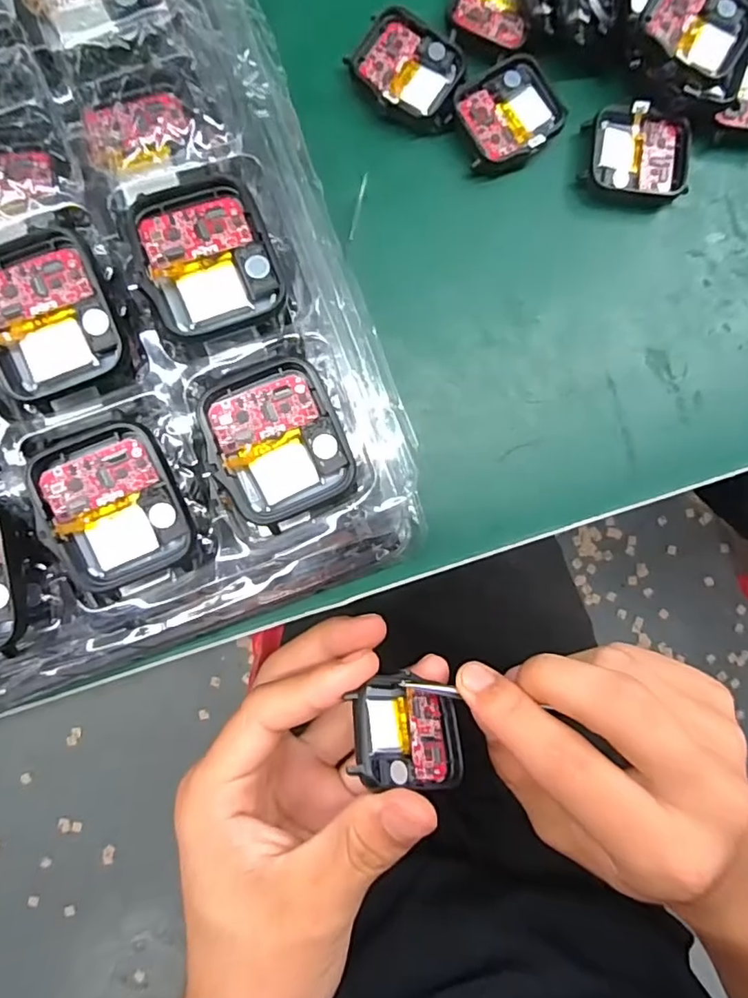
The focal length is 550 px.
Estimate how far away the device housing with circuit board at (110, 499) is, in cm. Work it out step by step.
Opposite edges: (75, 434), (141, 578)
Physical size ≈ 4.6 cm
Size in the image = √((141 - 75)² + (578 - 434)²) = 158 px
Depth = focal length · physical size / size in the image = 550 · 4.6 / 158 = 16.0 cm
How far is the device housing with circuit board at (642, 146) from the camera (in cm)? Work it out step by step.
Opposite edges: (581, 130), (690, 130)
Physical size ≈ 4.8 cm
Size in the image = 690 - 581 = 109 px
Depth = focal length · physical size / size in the image = 550 · 4.8 / 109 = 24.2 cm
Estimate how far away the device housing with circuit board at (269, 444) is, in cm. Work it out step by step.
Opposite edges: (241, 376), (302, 514)
Physical size ≈ 4.5 cm
Size in the image = √((302 - 241)² + (514 - 376)²) = 151 px
Depth = focal length · physical size / size in the image = 550 · 4.5 / 151 = 16.4 cm
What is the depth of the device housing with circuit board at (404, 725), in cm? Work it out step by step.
Opposite edges: (404, 671), (404, 789)
Physical size ≈ 4.1 cm
Size in the image = 789 - 671 = 118 px
Depth = focal length · physical size / size in the image = 550 · 4.1 / 118 = 19.1 cm
